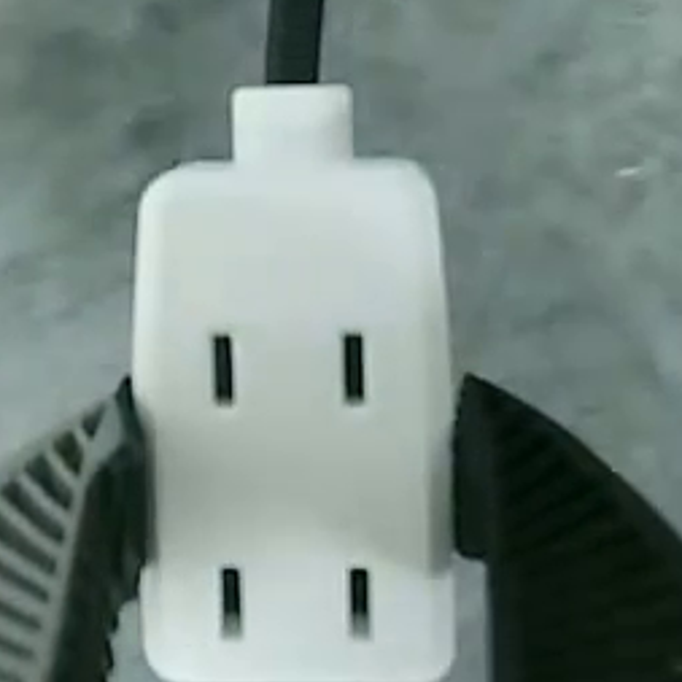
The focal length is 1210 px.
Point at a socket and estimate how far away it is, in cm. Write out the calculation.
Pixel: (297, 378)
Edges: (133, 386), (456, 386)
Size in the image = 456 - 133 = 323 px
Physical size ≈ 3.2 cm
Distance = focal length × physical size / size in the image = 1210 × 3.2 / 323 = 12.0 cm
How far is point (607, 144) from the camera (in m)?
0.161
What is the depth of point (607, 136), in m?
0.161
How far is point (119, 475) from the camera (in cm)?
11.1
